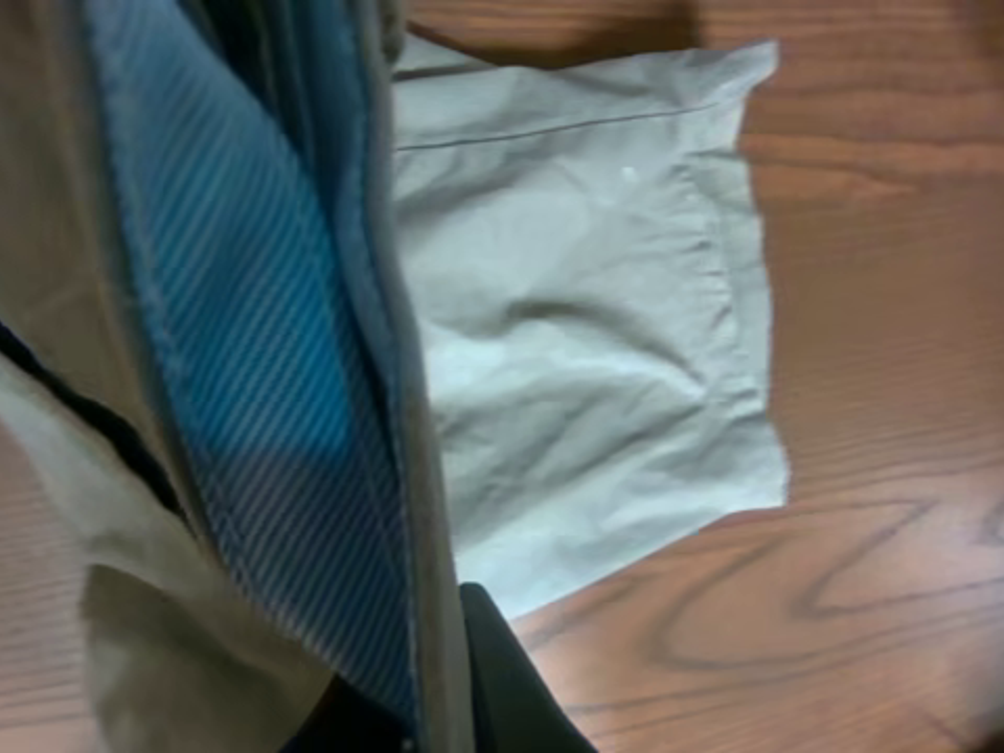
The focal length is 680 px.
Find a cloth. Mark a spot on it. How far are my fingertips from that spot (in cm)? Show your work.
Where the fingertips would meet: at (429, 617), depth ≈ 9.5 cm
Cloth: at (578, 216), depth ≈ 30.4 cm
Forward = object depth - fingertip depth = 30.4 - 9.5 = 20.9 cm
Right of the fingertips ≈ 6.4 cm
Down from the fingertips ≈ -10.6 cm
Distance = √(forward² + right² + down²) = √(20.9² + 6.4² + (-10.6)²) = 24.3 cm
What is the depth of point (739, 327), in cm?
34.0
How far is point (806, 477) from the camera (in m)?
0.37
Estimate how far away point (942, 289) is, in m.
0.37
